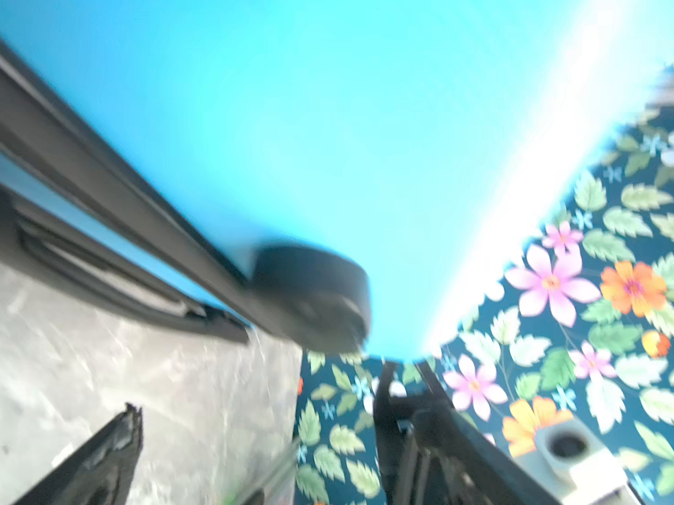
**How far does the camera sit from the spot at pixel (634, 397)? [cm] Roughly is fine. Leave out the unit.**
57

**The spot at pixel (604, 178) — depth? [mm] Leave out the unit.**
660

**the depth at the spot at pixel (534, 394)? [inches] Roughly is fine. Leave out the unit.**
24

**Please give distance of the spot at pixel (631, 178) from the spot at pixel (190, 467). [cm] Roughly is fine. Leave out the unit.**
83

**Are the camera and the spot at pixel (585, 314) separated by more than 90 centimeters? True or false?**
false

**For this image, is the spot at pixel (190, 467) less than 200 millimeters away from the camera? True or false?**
false

